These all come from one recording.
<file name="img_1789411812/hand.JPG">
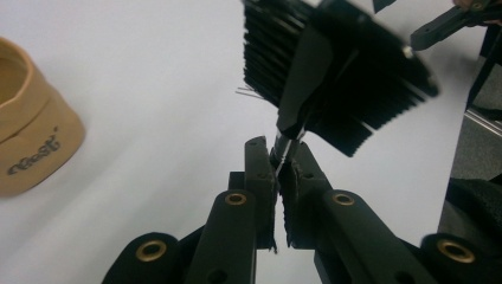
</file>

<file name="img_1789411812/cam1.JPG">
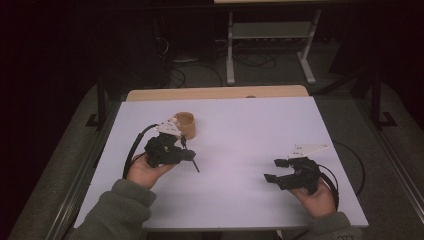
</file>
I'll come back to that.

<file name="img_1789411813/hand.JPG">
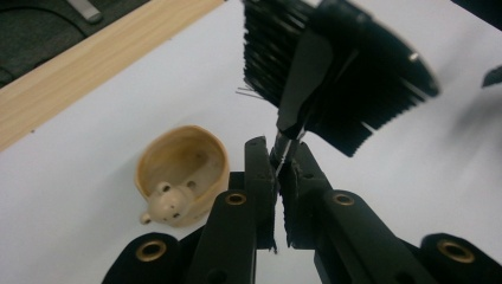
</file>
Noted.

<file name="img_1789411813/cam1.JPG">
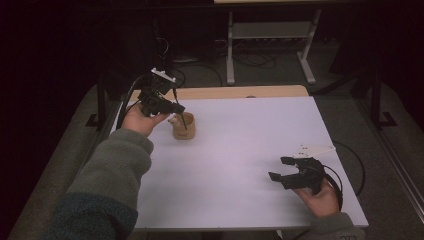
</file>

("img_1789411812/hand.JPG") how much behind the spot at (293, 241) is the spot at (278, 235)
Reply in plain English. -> The range offset of the spot at (278, 235) beyond the spot at (293, 241) is 12.4 cm.
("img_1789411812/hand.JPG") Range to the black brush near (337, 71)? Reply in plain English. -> From where the picture was taken, the black brush near (337, 71) is about 6.3 cm away.
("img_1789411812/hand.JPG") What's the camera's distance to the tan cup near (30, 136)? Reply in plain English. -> As far as I can tell, the tan cup near (30, 136) is 15.7 cm from the camera.
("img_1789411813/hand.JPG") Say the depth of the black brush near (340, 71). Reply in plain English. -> The range from the camera to the black brush near (340, 71) is 6.3 cm.
